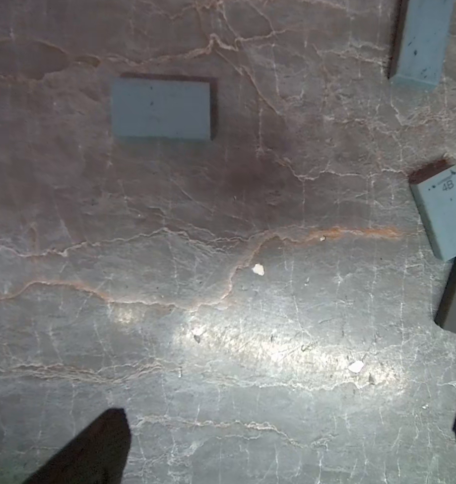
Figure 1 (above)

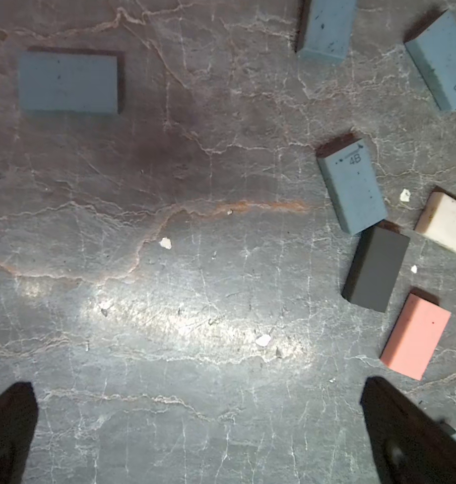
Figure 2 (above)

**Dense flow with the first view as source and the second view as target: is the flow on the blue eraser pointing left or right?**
left

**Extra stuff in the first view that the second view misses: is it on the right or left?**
left

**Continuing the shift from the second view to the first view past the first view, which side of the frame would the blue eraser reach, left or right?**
right

